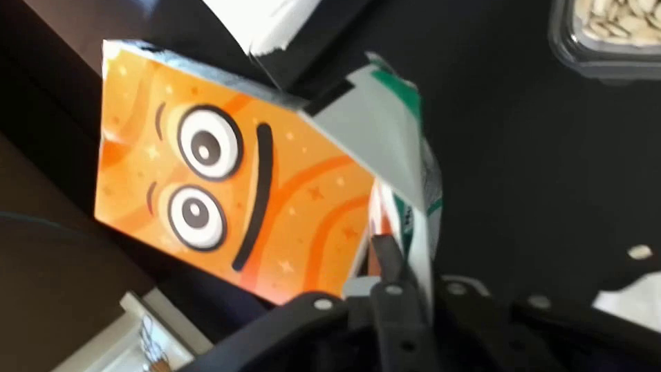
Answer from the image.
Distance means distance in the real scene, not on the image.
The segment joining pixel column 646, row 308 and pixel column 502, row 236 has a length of 12.3 cm.
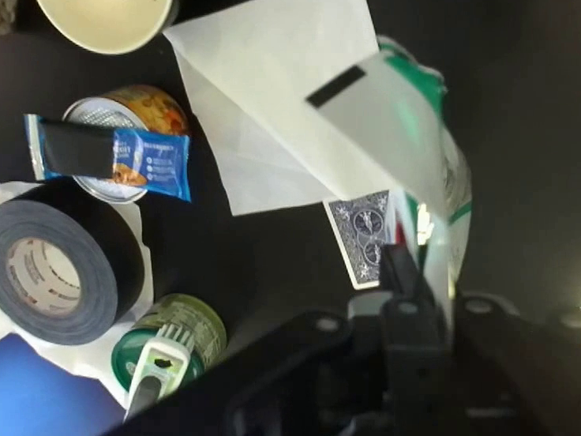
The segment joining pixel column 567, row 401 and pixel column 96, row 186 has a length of 43.6 cm.
